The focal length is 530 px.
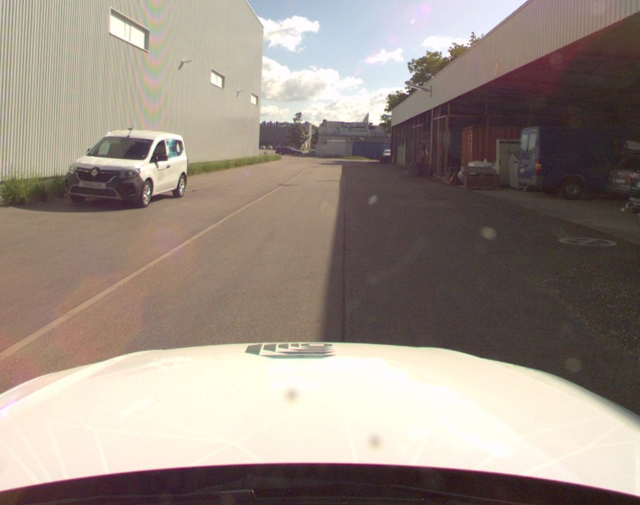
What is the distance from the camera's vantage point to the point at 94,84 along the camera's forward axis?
18.5 metres

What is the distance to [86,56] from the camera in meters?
17.6

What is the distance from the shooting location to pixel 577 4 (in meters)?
11.1

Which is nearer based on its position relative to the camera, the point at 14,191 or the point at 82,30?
the point at 14,191

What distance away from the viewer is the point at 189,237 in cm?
902

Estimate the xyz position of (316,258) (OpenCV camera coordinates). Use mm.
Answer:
(-73, 59, 7568)

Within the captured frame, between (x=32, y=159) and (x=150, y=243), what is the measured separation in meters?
9.51

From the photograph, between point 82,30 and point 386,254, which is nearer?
point 386,254

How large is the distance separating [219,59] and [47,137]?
76.5ft

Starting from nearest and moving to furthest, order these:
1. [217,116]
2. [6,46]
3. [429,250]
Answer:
[429,250], [6,46], [217,116]

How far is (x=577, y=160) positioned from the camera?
16912mm

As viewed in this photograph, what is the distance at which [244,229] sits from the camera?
9966 mm

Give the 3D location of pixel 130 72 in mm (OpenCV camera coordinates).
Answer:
(-8215, -7607, 21468)

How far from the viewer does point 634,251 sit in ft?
28.2

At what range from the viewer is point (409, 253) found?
26.0 feet

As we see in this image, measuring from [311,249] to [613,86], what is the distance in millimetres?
24838

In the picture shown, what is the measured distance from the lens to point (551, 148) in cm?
1688

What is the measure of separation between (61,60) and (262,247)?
1236 cm

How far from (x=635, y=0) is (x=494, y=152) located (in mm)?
15587

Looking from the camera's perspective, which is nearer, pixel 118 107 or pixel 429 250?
pixel 429 250

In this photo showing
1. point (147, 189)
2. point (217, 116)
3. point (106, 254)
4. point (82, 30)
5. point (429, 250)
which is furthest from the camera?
point (217, 116)

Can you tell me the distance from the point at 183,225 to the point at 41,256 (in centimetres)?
329

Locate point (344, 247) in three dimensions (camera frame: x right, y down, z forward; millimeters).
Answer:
(351, -111, 8294)
